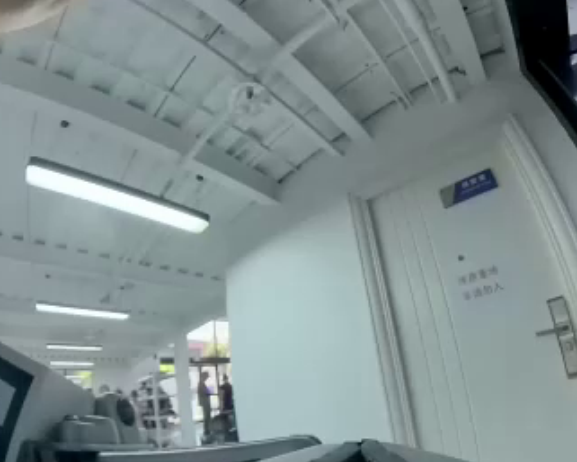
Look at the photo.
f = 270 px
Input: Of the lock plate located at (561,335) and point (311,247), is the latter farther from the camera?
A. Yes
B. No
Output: A.
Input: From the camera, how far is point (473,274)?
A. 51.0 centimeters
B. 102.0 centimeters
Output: B.
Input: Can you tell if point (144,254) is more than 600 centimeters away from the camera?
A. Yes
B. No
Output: B.
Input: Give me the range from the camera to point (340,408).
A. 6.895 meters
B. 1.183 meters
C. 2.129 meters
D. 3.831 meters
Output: B.
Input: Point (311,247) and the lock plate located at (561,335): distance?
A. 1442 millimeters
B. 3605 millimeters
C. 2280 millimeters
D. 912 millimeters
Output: A.
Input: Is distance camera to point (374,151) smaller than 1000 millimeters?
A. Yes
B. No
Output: B.
